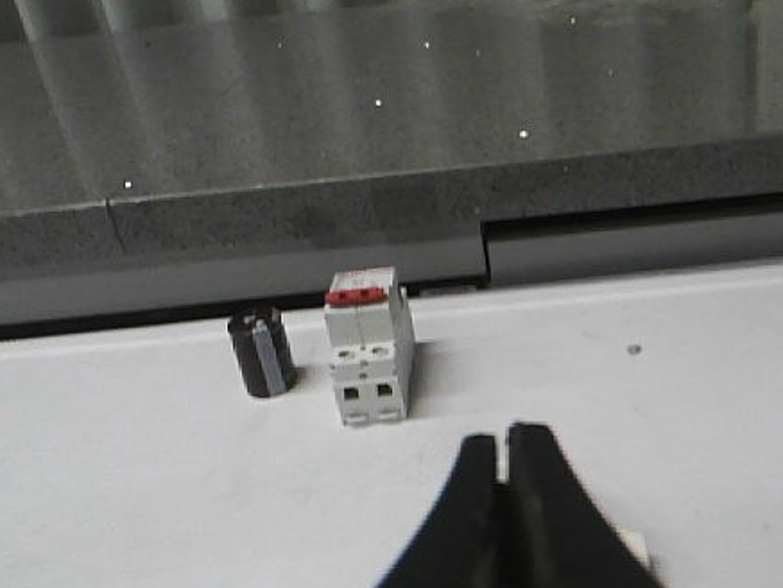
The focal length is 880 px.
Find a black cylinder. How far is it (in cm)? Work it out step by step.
Position in the image: (257, 330)
Edge pixels: (250, 311), (277, 395)
Apparent size = √((277 - 250)² + (395 - 311)²) = 88 px
Actual size ≈ 5.0 cm
Depth = focal length · actual size / apparent size = 880 · 5.0 / 88 = 50.0 cm
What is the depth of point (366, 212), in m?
0.550
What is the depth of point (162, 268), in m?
0.586
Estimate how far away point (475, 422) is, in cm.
46.9
